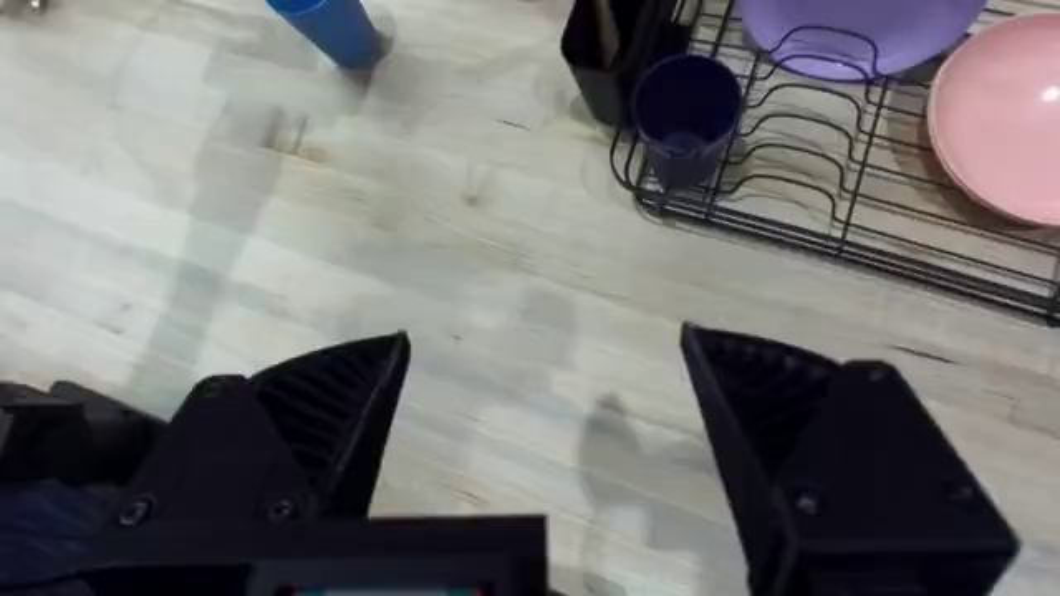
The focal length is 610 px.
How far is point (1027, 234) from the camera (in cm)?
48.7
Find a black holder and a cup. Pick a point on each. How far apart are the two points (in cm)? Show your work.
Black holder: at (933, 240), depth ≈ 49.8 cm
Cup: at (686, 96), depth ≈ 48.0 cm
Difference across the image ≈ 23.6 cm
Depth difference = 49.8 - 48.0 = 1.8 cm
Total distance = sqrt(difference across the image^2 + depth difference^2) = sqrt(23.6^2 + 1.8^2) = 23.7 cm
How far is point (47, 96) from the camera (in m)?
0.692
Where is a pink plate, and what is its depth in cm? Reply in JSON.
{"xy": [996, 91], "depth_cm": 48.6}
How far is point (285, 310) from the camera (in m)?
0.590
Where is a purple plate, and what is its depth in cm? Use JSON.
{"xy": [915, 27], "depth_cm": 48.3}
